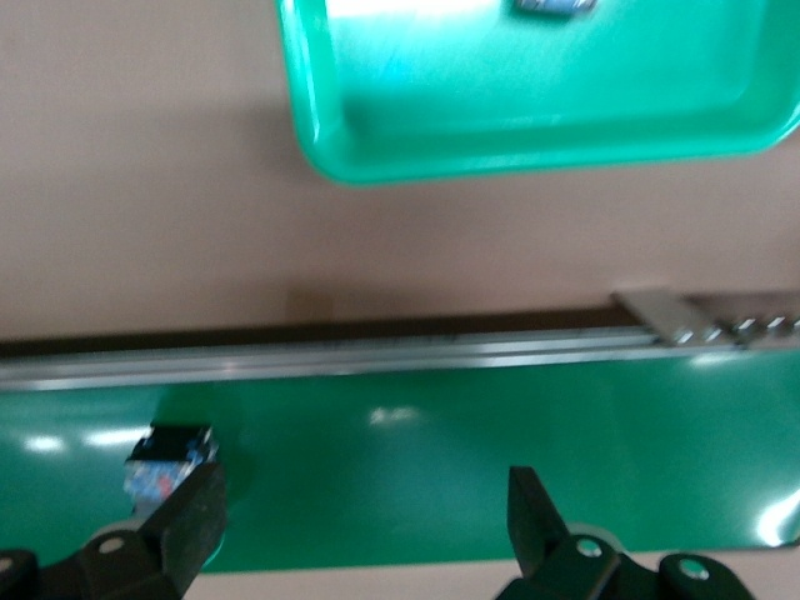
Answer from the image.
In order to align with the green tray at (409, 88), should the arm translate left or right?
right
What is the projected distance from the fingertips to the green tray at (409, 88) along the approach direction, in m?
0.103
